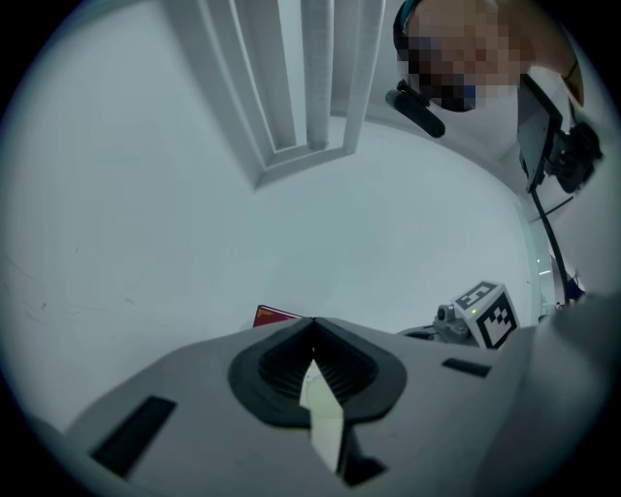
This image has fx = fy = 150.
The surface at <295, 132> from the surface at <204, 254>, distance? Reply in plain English.
The distance is about 0.866 meters.
Checking: how far is the surface at <204, 254> from my camera right now? Reply in plain English.
Looks like 0.510 meters.
What's the z-distance of the surface at <384, 235> from the camera? Reply in plain English.
About 0.648 meters.
Can you tell how far the surface at <220, 241> is from the camera? Reply in plain English.
0.596 meters or so.
Looking at this photo, what's the depth of the surface at <369, 244>? Reply in plain English.
0.639 meters or so.
how far between the surface at <376, 285> and the surface at <384, 235>
Reply in plain English.
0.239 meters
2 meters: is the surface at <295, 132> farther than that from the camera?
no
